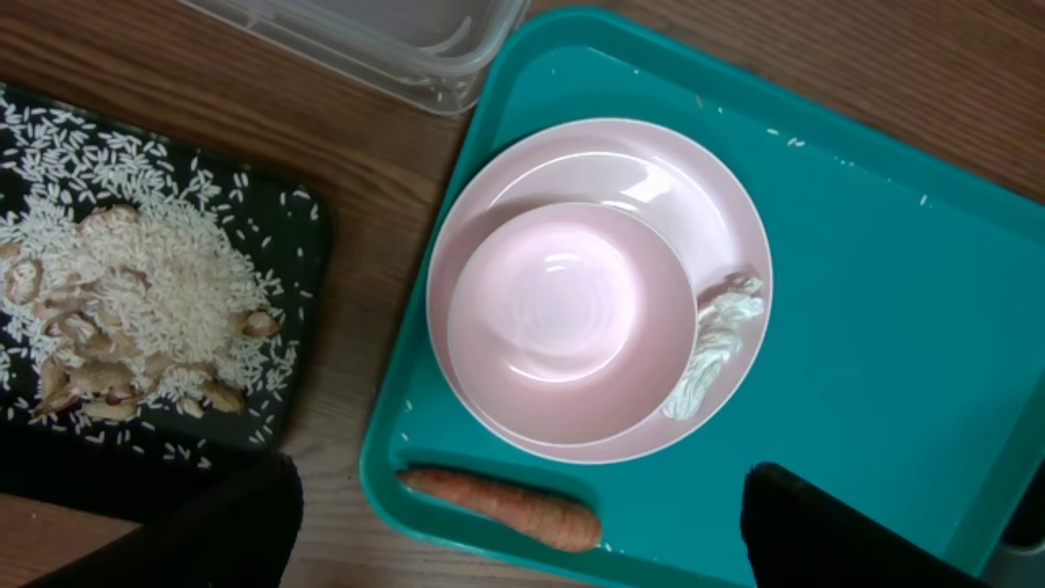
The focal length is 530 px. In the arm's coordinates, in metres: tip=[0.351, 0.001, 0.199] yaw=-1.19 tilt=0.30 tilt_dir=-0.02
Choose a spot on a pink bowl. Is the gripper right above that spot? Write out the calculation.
Pink bowl: at (572, 334)
Going straight down, the gripper lands at: (479, 295)
Error right in the picture ≈ 0.051 m
Error up in the picture ≈ -0.023 m
Picture right, in the arm's axes = (cos(yaw), sin(yaw)) = (cos(-1.19), sin(-1.19)) = (0.372, -0.928)
Picture up, in the arm's axes = (-sin(yaw), cos(yaw)) = (0.928, 0.372)
Move = error right × picture right + error up × picture up = 0.051 × (0.372, -0.928) + (-0.023) × (0.928, 0.372) = (-0.002, -0.056) m
Target = tip + move = (0.351, 0.001) + (-0.002, -0.056) = (0.349, -0.055) m
Length of the move = √((-0.002)² + (-0.056)²) = 0.056 m
Lined up (within 0.02 m)? 0.056 ≥ 0.02, so no
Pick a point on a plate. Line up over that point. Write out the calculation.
Plate: at (622, 164)
Going straight down, the gripper lands at: (479, 295)
Error right in the picture ≈ 0.075 m
Error up in the picture ≈ 0.069 m
Picture right, in the arm's axes = (cos(yaw), sin(yaw)) = (cos(-1.19), sin(-1.19)) = (0.372, -0.928)
Picture up, in the arm's axes = (-sin(yaw), cos(yaw)) = (0.928, 0.372)
Move = error right × picture right + error up × picture up = 0.075 × (0.372, -0.928) + 0.069 × (0.928, 0.372) = (0.092, -0.044) m
Target = tip + move = (0.351, 0.001) + (0.092, -0.044) = (0.443, -0.043) m
Length of the move = √(0.092² + (-0.044)²) = 0.102 m
Lined up before moving (within 0.02 m)? 0.102 ≥ 0.02, so no
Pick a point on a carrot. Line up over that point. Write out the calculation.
Carrot: at (552, 520)
Going straight down, the gripper lands at: (479, 295)
Error right in the picture ≈ 0.040 m
Error up in the picture ≈ -0.130 m
Picture right, in the arm's axes = (cos(yaw), sin(yaw)) = (cos(-1.19), sin(-1.19)) = (0.372, -0.928)
Picture up, in the arm's axes = (-sin(yaw), cos(yaw)) = (0.928, 0.372)
Move = error right × picture right + error up × picture up = 0.040 × (0.372, -0.928) + (-0.130) × (0.928, 0.372) = (-0.106, -0.085) m
Target = tip + move = (0.351, 0.001) + (-0.106, -0.085) = (0.245, -0.084) m
Length of the move = √((-0.106)² + (-0.085)²) = 0.136 m
Lined up before moving (within 0.02 m)? 0.136 ≥ 0.02, so no
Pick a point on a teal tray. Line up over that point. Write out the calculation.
Teal tray: at (887, 400)
Going straight down, the gripper lands at: (479, 295)
Error right in the picture ≈ 0.258 m
Error up in the picture ≈ -0.073 m
Picture right, in the arm's axes = (cos(yaw), sin(yaw)) = (cos(-1.19), sin(-1.19)) = (0.372, -0.928)
Picture up, in the arm's axes = (-sin(yaw), cos(yaw)) = (0.928, 0.372)
Move = error right × picture right + error up × picture up = 0.258 × (0.372, -0.928) + (-0.073) × (0.928, 0.372) = (0.028, -0.267) m
Target = tip + move = (0.351, 0.001) + (0.028, -0.267) = (0.379, -0.266) m
Length of the move = √(0.028² + (-0.267)²) = 0.268 m
Lined up before moving (within 0.02 m)? 0.268 ≥ 0.02, so no
